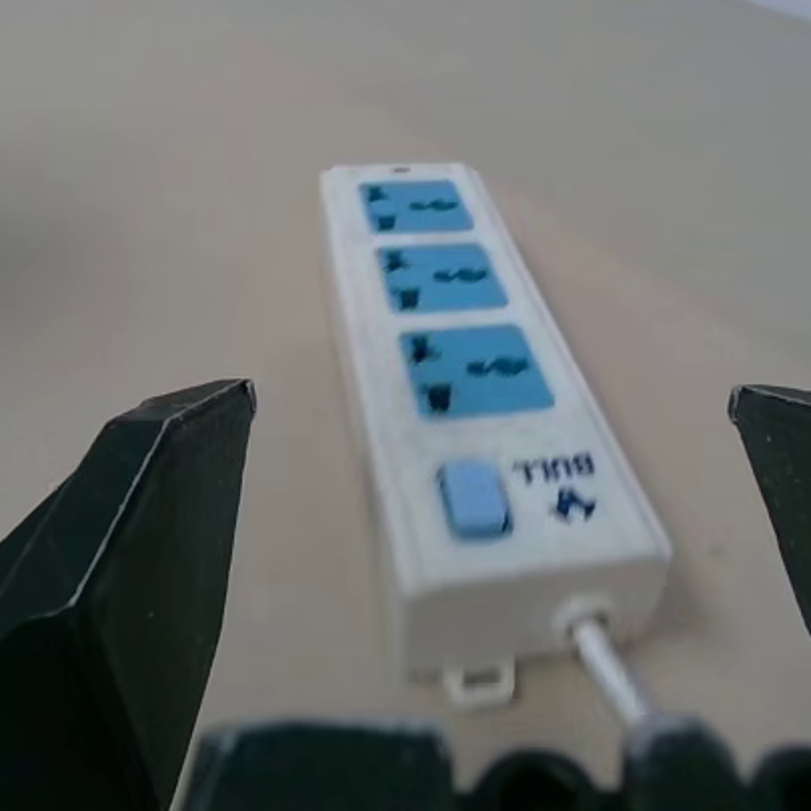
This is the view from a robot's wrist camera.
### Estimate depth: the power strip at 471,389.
~18.8 cm

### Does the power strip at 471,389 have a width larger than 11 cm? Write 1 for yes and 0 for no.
0

